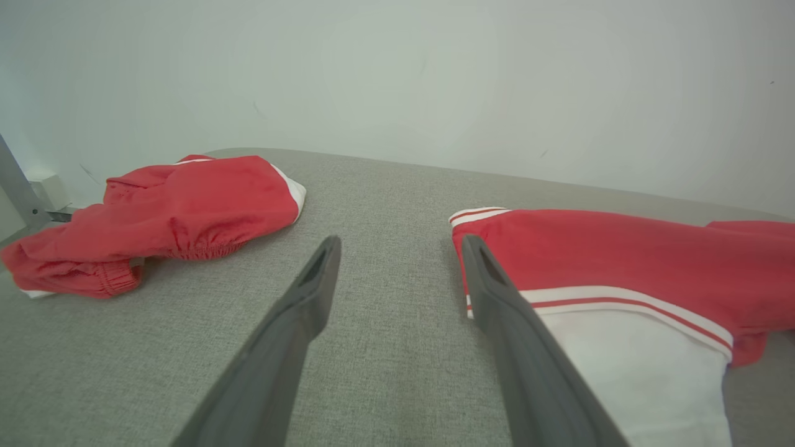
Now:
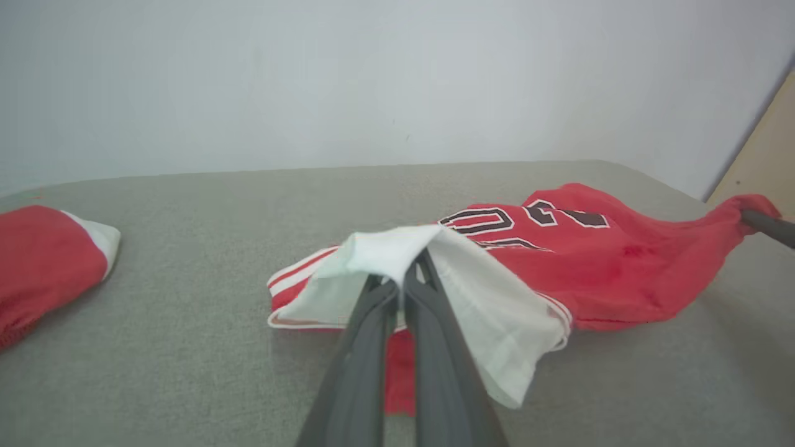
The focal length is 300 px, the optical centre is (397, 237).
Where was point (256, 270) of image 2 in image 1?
[408, 244]
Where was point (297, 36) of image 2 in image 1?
[464, 43]
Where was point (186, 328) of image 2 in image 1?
[351, 276]
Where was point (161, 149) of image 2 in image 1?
[328, 133]
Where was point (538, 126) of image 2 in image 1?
[712, 161]
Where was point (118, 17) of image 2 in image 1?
[321, 19]
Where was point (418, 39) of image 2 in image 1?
[587, 51]
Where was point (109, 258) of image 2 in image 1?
[299, 208]
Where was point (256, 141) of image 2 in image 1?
[404, 136]
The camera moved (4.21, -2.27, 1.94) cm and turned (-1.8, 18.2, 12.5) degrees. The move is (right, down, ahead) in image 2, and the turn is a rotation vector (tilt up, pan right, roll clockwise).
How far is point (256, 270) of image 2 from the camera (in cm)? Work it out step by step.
Same point in image 1: (408, 244)
Lens distortion: small
With the camera's turn undone = (408, 244) rotated by (1.8, -18.2, -12.5) degrees = (311, 243)
Disparity in x = 311 − 256 = 55 px
Pixels from centre = 311 − 397 = -86 px
Depth = (focal length × move right − pixels from centre × move ahead) / disparity = (300 × 4.21 − (-86) × 1.94) / 55 = (1263 − (-166.84)) / 55 = 1429.84 / 55 = 26.0 cm
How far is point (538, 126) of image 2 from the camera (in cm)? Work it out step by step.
Same point in image 1: (712, 161)
Lens distortion: too large to triangulate
Depth by eye ≈ 73.2 cm
